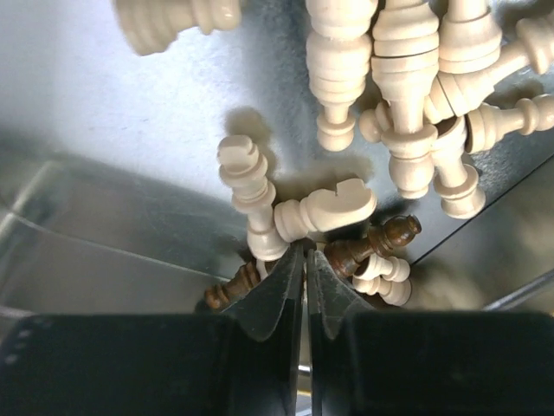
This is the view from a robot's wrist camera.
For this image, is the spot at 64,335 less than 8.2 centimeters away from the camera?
yes

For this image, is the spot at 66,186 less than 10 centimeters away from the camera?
no

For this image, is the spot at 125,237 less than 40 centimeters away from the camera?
yes

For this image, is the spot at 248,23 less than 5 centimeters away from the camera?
no

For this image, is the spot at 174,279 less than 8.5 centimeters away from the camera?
no

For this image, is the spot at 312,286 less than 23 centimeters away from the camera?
yes

